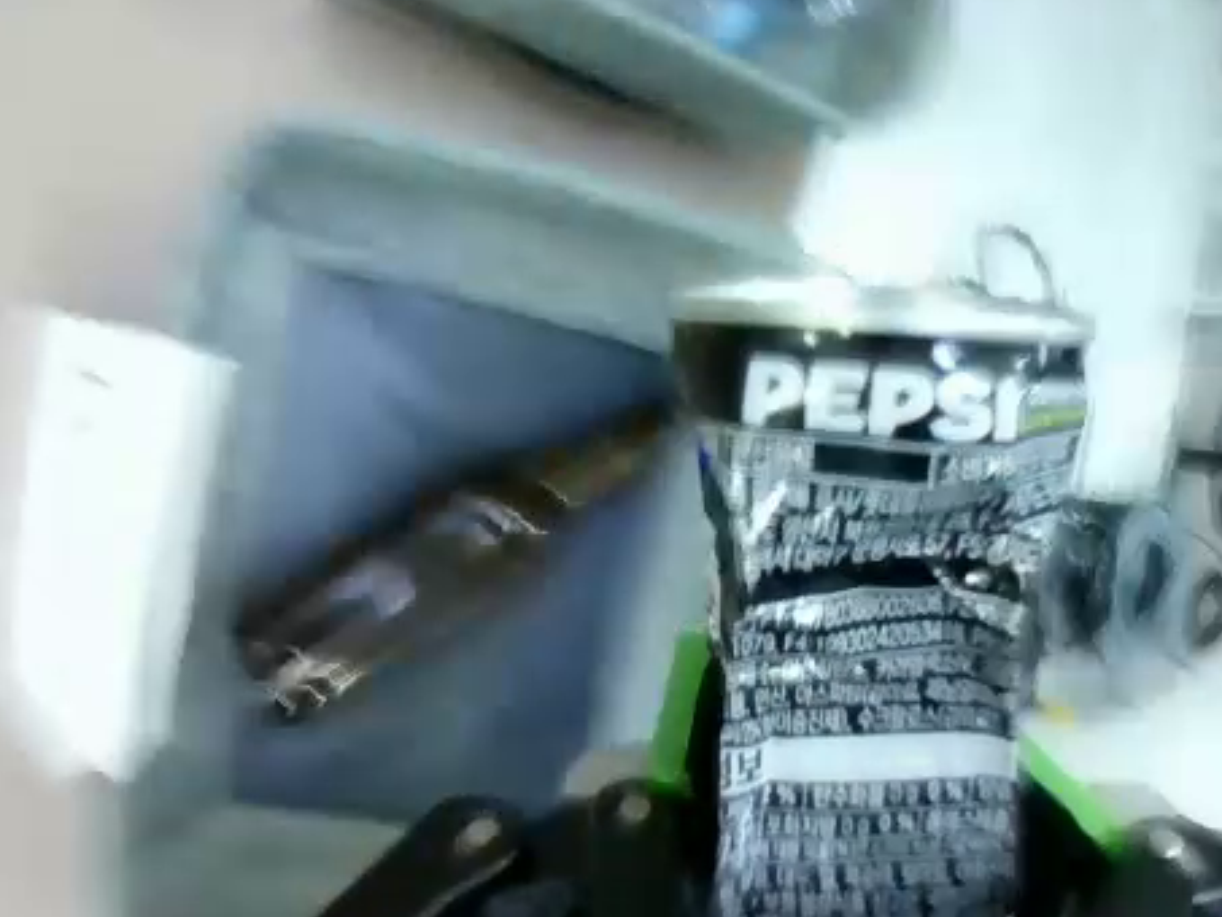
Prompt: Quick check: width of the brown bottle? Measure in mm. A rough figure will do. Return JSON.
Response: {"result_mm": 41}

Prompt: what depth is the brown bottle at
Measure in mm. A rough figure will do. Return JSON.
Response: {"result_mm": 316}

